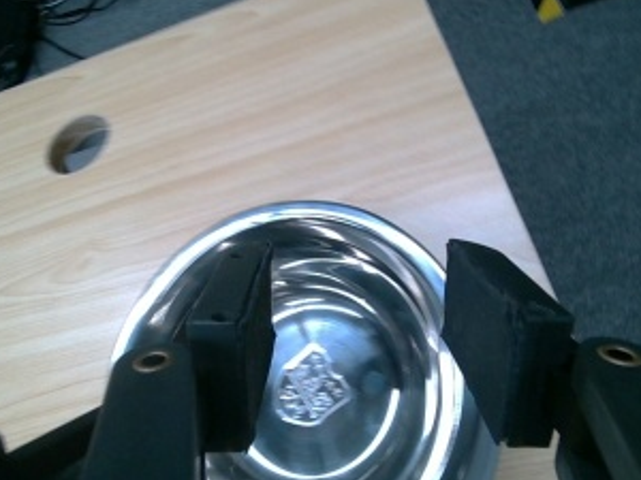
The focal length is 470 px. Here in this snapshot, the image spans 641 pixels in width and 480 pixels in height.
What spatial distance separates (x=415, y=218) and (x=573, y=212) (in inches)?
28.51

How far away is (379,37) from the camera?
0.295 m

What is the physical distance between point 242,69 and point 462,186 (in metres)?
0.171

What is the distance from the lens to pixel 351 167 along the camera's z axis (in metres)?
0.260

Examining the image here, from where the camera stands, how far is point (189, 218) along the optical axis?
27.4cm

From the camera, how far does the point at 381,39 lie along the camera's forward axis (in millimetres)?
293

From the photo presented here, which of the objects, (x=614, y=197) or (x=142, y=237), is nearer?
(x=142, y=237)

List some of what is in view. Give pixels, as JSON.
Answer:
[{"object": "bowl", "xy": [340, 350]}]

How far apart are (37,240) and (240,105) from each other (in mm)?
156

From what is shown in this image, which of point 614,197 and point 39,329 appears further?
point 614,197

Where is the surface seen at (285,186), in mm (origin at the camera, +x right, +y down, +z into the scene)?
(-20, -30, 266)

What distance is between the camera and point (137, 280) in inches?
10.40

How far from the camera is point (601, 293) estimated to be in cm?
77.0

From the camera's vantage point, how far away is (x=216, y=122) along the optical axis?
300mm

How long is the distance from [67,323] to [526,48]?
1.042 m

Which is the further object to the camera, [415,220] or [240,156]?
[240,156]

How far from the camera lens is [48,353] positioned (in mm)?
259

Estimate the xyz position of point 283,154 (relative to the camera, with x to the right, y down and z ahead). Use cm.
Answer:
(-2.2, -5.1, 27.6)
